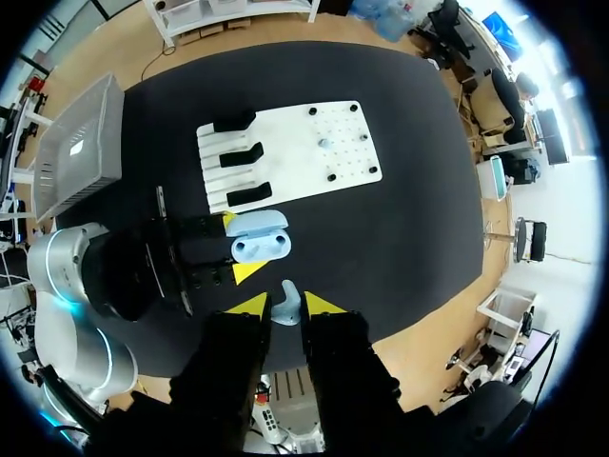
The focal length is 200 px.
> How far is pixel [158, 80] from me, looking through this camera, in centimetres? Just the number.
27.0
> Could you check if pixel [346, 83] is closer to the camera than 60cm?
yes
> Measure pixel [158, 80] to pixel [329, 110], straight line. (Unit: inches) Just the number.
14.3
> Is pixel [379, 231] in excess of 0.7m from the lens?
no
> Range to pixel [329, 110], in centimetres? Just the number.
31.0
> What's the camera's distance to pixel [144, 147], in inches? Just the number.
11.0
